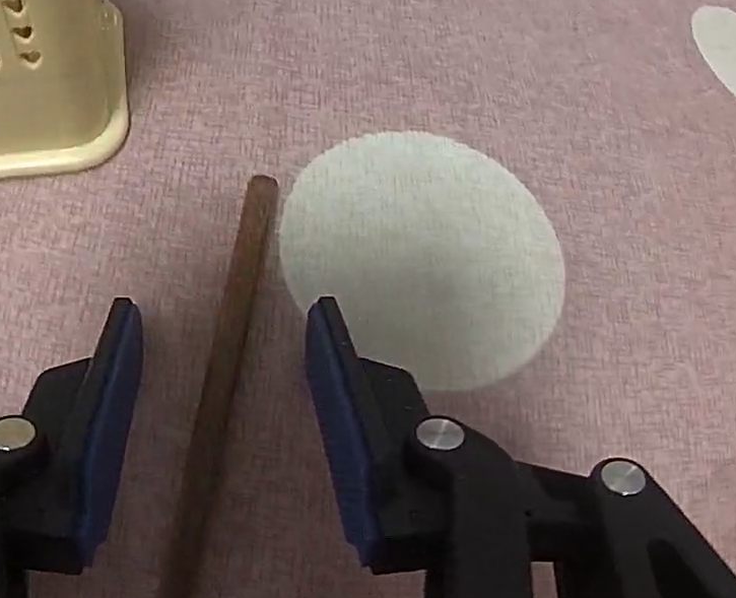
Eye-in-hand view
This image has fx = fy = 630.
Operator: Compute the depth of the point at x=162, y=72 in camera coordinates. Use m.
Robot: 0.154 m.
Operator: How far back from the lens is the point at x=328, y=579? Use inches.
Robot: 4.6 in.
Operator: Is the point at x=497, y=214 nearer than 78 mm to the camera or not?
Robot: No.
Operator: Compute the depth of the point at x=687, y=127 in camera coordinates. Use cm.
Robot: 18.7 cm.
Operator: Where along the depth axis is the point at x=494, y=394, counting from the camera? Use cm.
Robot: 13.8 cm.
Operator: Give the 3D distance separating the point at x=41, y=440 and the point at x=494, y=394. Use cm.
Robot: 9.5 cm.
